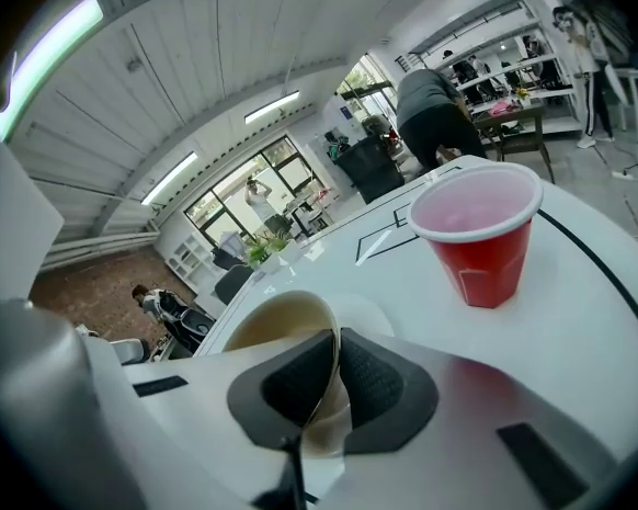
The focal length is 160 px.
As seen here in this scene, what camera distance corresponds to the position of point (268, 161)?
3888 millimetres

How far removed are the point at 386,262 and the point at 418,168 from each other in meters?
1.942

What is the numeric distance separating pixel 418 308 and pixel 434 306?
14 millimetres

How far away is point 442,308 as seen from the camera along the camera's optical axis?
0.355ft

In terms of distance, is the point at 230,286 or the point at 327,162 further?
the point at 327,162

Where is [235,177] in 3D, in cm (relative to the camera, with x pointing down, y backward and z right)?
(-192.1, -371.0, -212.1)

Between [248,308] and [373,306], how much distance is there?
34.7cm

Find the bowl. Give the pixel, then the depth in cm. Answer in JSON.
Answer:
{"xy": [278, 326], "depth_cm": 16.0}

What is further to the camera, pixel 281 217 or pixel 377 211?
pixel 281 217

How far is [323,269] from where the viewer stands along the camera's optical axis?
0.294 meters

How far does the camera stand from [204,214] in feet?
11.930

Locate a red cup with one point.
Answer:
(481,235)

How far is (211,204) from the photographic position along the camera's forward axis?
11.982 ft

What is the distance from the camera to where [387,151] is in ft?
4.329

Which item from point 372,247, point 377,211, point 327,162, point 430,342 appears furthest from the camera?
point 327,162

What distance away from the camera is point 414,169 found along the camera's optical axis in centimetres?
155.2

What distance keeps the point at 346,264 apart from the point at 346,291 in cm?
5.8

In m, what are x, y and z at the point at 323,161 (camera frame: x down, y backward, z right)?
(-2.388, -3.896, 0.099)

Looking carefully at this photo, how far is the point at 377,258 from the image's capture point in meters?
0.215
